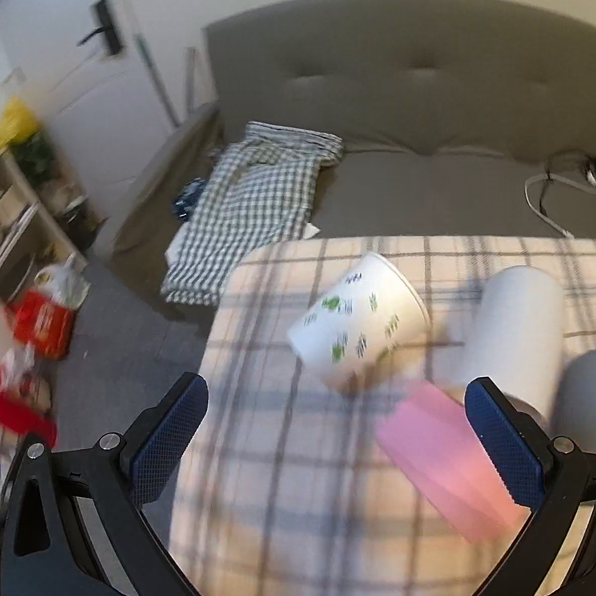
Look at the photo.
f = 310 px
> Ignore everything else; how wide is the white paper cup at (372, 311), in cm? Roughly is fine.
About 6cm.
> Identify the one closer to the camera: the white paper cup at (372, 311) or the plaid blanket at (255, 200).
The white paper cup.
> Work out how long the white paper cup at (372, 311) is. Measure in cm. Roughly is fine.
About 8cm.
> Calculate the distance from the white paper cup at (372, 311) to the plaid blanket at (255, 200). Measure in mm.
About 512mm.
